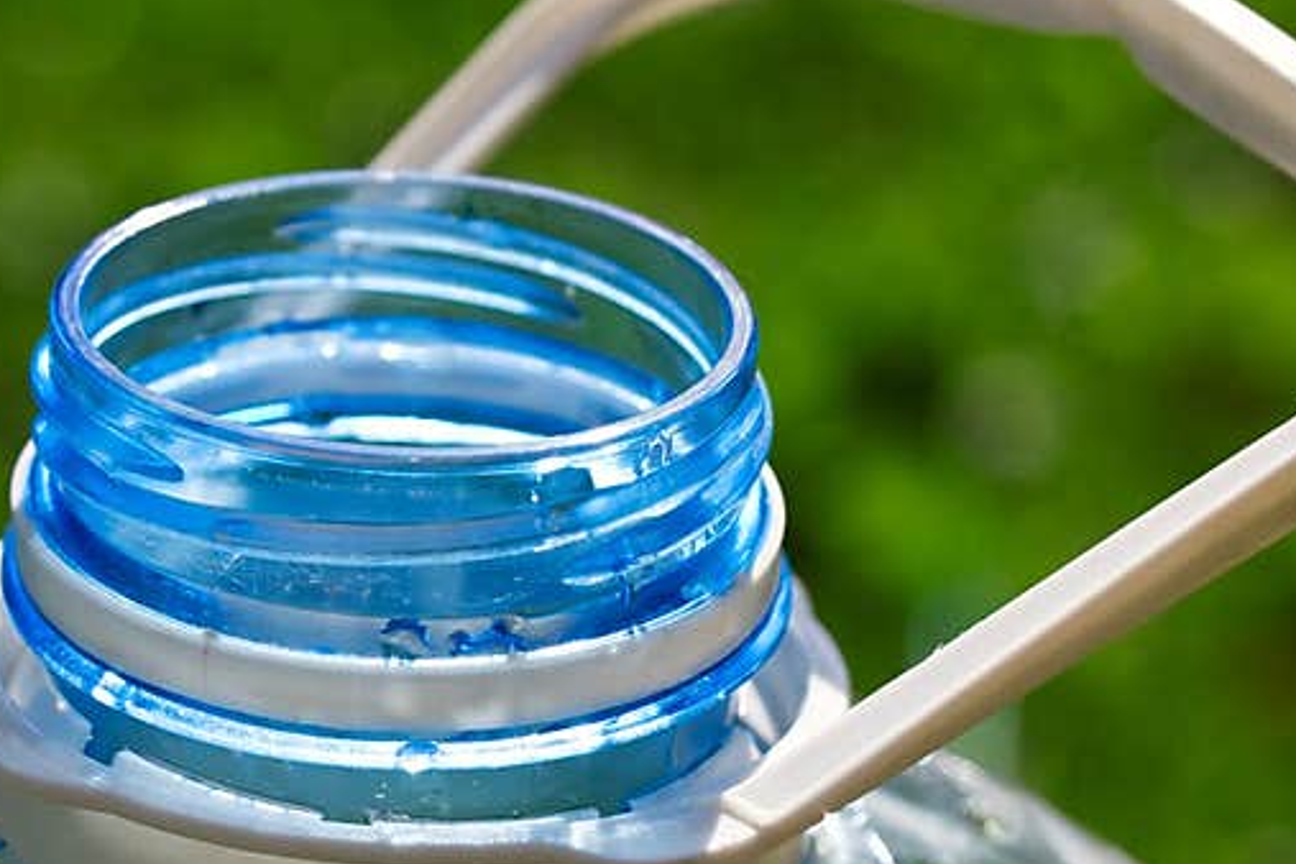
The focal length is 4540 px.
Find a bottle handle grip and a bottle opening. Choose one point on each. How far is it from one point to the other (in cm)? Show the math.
Bottle handle grip: at (1195, 75), depth ~ 30.2 cm
Bottle opening: at (397, 497), depth ~ 28.1 cm
Offset across the image ~ 6.0 cm
Depth offset = 30.2 - 28.1 = 2.1 cm
Total distance = sqrt(offset across the image**2 + depth offset**2) = sqrt(6.0**2 + 2.1**2) = 6.4 cm
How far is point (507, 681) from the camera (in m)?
0.284
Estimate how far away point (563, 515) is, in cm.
28.3
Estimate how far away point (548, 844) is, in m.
0.285
